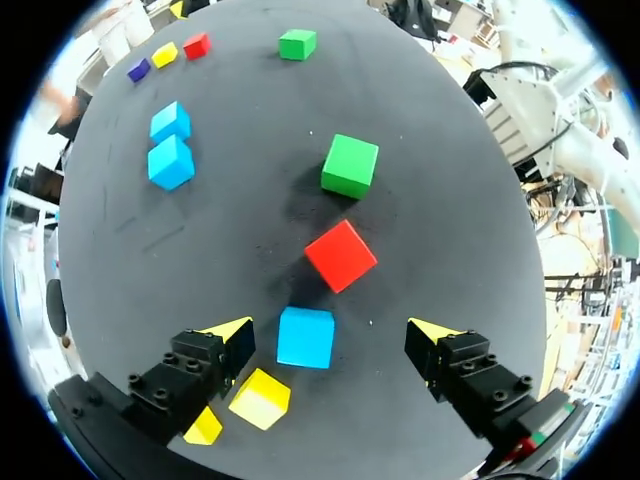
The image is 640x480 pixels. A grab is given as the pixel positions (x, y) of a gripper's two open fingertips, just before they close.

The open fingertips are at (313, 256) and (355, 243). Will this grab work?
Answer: No

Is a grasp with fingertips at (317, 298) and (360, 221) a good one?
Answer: Yes

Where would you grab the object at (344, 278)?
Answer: [[304, 282], [368, 234]]

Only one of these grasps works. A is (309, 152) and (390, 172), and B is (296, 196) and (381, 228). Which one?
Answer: A

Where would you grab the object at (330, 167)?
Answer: [[312, 162], [382, 183]]

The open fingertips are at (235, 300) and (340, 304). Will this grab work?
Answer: No

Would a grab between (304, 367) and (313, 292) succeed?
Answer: Yes

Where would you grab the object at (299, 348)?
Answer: [[267, 325], [346, 336]]

